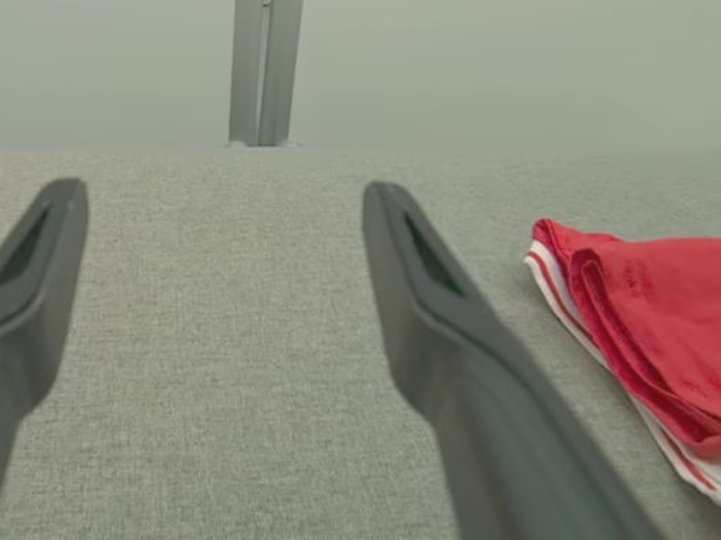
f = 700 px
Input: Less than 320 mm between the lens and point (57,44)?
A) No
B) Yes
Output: A) No
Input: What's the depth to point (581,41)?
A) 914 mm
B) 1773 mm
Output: A) 914 mm
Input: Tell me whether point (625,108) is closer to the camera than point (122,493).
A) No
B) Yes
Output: A) No
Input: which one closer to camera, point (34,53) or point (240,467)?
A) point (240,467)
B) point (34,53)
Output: A) point (240,467)
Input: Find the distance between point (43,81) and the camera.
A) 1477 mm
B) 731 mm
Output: B) 731 mm
